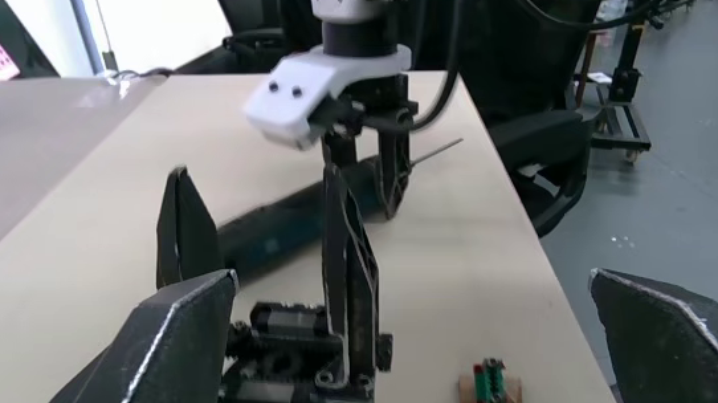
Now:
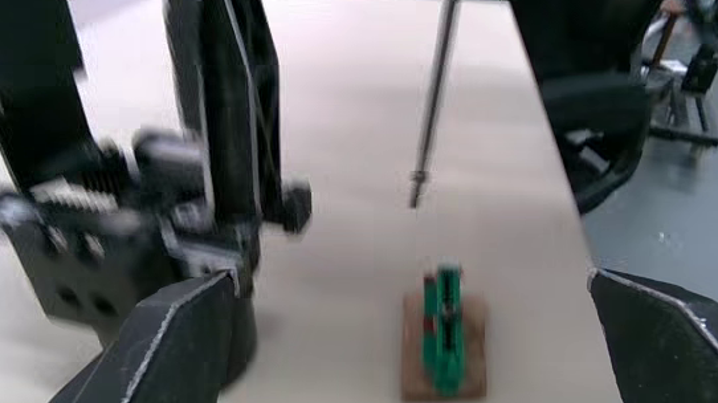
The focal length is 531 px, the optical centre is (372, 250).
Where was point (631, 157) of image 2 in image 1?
[577, 179]
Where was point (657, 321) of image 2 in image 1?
on the gripper
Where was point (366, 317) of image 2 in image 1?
out of view
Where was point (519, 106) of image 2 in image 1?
[492, 186]
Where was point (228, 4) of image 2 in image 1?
[353, 255]
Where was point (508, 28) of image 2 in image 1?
[463, 101]
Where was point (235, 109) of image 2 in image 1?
[357, 313]
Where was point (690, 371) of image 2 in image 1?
on the gripper
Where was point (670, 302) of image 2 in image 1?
on the gripper
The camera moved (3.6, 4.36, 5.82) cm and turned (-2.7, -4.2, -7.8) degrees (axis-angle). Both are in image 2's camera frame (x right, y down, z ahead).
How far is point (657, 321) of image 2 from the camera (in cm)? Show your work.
Match in image 1: it moves with the camera, so can't triangulate
Estimated depth ≈ 8.0 cm
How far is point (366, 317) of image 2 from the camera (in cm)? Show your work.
Match in image 1: out of view, so can't triangulate
Estimated depth ≈ 20.0 cm
